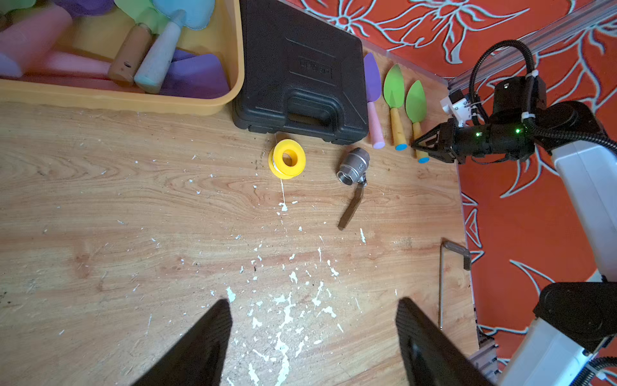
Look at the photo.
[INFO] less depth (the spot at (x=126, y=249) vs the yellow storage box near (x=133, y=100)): The yellow storage box near (x=133, y=100).
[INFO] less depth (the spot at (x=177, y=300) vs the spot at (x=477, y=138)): The spot at (x=177, y=300).
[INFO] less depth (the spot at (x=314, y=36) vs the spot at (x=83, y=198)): The spot at (x=83, y=198).
